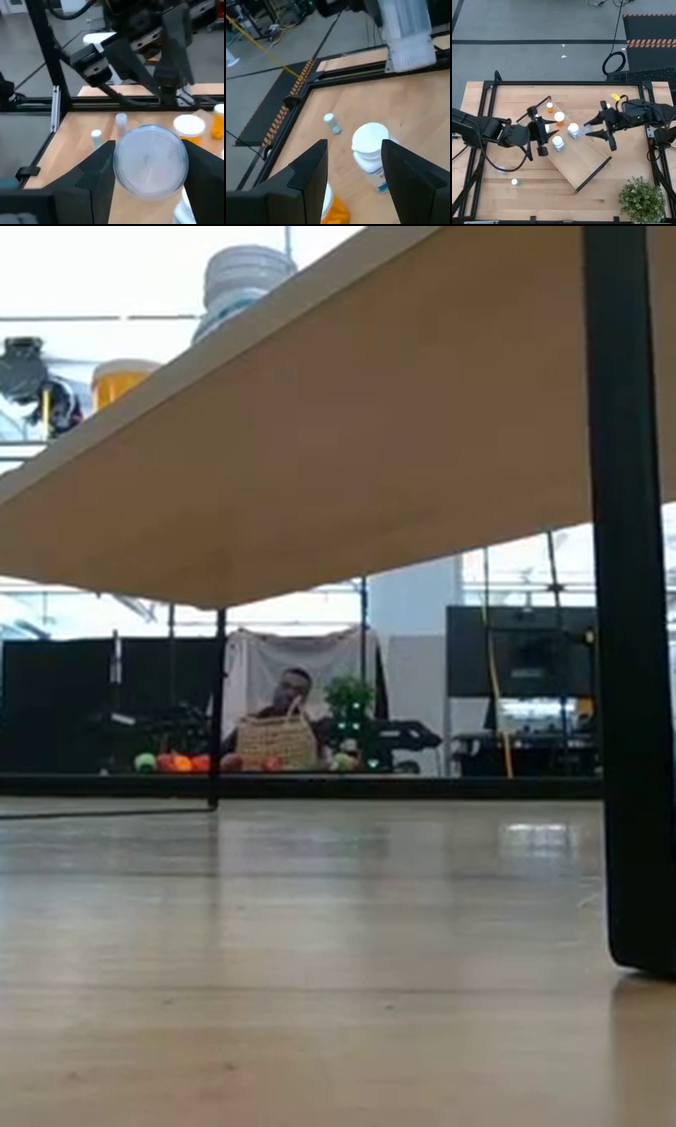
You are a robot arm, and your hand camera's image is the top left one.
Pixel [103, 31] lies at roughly 252.0 centimeters from the camera.
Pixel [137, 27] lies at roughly 22.3 centimeters from the camera.
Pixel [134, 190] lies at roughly 8.5 centimeters from the camera.
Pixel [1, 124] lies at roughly 223.2 centimeters from the camera.
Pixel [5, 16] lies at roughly 546.5 centimeters from the camera.
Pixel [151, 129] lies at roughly 9.0 centimeters from the camera.
